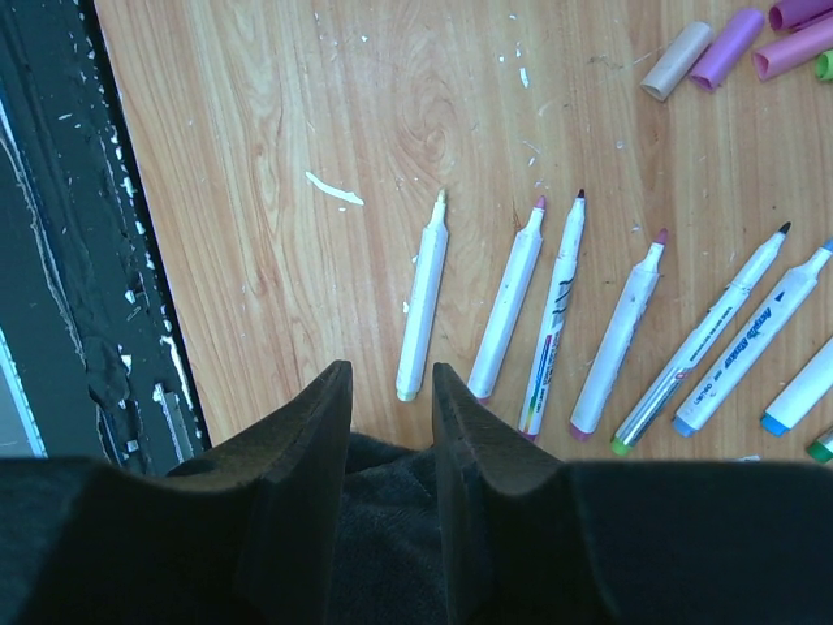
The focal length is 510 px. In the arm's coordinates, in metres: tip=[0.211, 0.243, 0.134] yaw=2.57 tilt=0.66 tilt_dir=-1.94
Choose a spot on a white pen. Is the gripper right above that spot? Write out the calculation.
White pen: pixel (435, 235)
Spot straight below the gripper: (435, 297)
Offset right in the image: about -0.001 m
Offset up in the image: about 0.033 m
Image right, in the arm's axes = (cos(yaw), sin(yaw)) = (cos(2.57), sin(2.57)) = (-0.841, 0.541)
Image up, in the arm's axes = (-sin(yaw), cos(yaw)) = (-0.541, -0.841)
Move = offset right * image right + offset up * image up = -0.001 * (-0.841, 0.541) + 0.033 * (-0.541, -0.841) = (-0.017, -0.028) m
Goal = tip + move = (0.211, 0.243) + (-0.017, -0.028) = (0.194, 0.215) m
Distance to move = sqrt((-0.017)^2 + (-0.028)^2) = 0.033 m
Lined up (within 0.02 m)? 0.033 >= 0.02, so no
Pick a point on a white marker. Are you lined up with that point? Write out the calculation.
White marker: pixel (799, 280)
Spot straight below the gripper: (435, 297)
Offset right in the image: about 0.166 m
Offset up in the image: about 0.016 m
Image right, in the arm's axes = (cos(yaw), sin(yaw)) = (cos(2.57), sin(2.57)) = (-0.841, 0.541)
Image up, in the arm's axes = (-sin(yaw), cos(yaw)) = (-0.541, -0.841)
Move = offset right * image right + offset up * image up = 0.166 * (-0.841, 0.541) + 0.016 * (-0.541, -0.841) = (-0.148, 0.076) m
Goal = tip + move = (0.211, 0.243) + (-0.148, 0.076) = (0.063, 0.319) m
Distance to move = sqrt((-0.148)^2 + 0.076^2) = 0.166 m
Lined up (within 0.02 m)? 0.166 >= 0.02, so no
